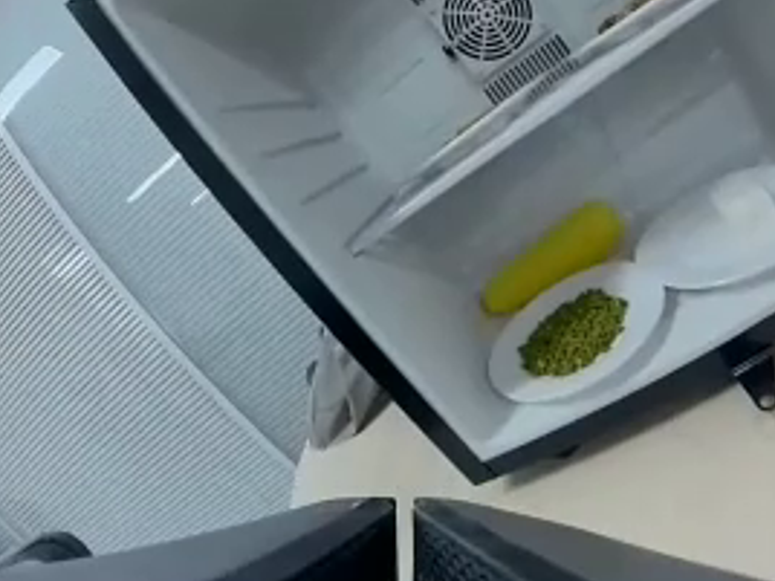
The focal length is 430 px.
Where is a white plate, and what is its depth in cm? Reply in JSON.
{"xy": [614, 278], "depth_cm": 33.7}
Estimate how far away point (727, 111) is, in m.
0.344
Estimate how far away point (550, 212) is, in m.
0.424
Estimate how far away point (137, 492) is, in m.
1.335
